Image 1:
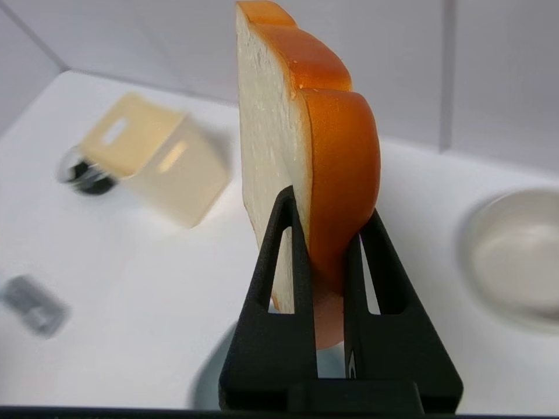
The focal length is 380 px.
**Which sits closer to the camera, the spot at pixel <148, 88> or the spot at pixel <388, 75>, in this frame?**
The spot at pixel <388, 75>, I think.

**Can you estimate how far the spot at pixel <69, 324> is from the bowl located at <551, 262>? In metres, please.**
That's roughly 0.520 m.

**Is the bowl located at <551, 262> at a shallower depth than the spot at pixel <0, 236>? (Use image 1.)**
Yes.

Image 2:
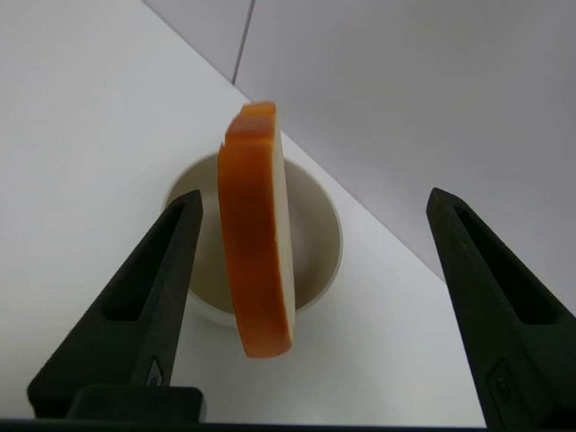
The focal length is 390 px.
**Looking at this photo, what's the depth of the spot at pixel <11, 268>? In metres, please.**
I'd estimate 0.243 m.

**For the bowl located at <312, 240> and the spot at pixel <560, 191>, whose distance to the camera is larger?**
The bowl located at <312, 240> is further away.

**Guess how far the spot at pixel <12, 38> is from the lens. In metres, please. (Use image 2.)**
It's about 0.319 m away.

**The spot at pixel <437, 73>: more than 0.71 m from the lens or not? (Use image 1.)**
No.

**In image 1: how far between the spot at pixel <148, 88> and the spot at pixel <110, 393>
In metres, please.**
It comes to 0.508 m.

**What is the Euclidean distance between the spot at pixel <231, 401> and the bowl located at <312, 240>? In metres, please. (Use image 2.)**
About 0.123 m apart.

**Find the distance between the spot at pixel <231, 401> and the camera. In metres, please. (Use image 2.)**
Looks like 0.253 m.

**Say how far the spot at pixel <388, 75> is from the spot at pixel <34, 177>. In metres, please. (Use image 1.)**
About 0.599 m apart.

